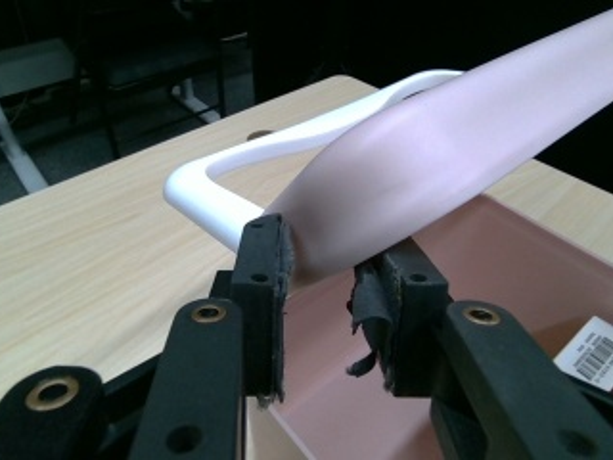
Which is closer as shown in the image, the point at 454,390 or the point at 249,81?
the point at 454,390

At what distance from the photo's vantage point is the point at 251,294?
7.4cm

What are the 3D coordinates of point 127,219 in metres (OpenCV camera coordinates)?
(-0.197, -0.012, 0.447)

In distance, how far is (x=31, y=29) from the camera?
143.5cm

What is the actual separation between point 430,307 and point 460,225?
261 millimetres

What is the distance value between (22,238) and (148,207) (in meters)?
0.131

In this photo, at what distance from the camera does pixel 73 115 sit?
1.618 metres

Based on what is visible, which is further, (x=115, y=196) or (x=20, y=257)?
(x=115, y=196)

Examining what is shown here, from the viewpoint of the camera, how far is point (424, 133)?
0.284 ft

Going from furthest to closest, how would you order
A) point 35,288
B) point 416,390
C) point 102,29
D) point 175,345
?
point 102,29 > point 35,288 > point 416,390 > point 175,345

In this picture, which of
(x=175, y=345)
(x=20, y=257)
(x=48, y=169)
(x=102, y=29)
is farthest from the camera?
(x=48, y=169)

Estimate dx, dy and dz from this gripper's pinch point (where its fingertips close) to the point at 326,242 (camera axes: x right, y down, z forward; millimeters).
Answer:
(1, -5, -21)

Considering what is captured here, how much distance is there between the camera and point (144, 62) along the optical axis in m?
1.238

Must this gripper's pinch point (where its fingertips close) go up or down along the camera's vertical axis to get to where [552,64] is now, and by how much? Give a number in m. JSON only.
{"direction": "up", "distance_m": 0.046}

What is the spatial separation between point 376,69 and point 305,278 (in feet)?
4.541

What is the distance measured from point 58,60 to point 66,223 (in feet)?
4.244

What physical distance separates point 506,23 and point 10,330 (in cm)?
108.7

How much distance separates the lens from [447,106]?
9.0 centimetres

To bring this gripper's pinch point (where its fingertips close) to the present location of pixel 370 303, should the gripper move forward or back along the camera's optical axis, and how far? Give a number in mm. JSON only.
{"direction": "back", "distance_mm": 29}

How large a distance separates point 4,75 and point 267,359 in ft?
5.590

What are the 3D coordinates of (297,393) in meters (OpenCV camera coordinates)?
(-0.007, 0.123, 0.313)

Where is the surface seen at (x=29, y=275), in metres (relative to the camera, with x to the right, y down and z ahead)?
(-0.266, 0.043, 0.384)

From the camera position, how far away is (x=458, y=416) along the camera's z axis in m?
0.075

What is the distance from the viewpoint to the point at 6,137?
142.3 cm

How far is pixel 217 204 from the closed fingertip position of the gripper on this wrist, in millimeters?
64

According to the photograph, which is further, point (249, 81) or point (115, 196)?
point (249, 81)

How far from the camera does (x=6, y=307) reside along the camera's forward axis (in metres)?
0.357
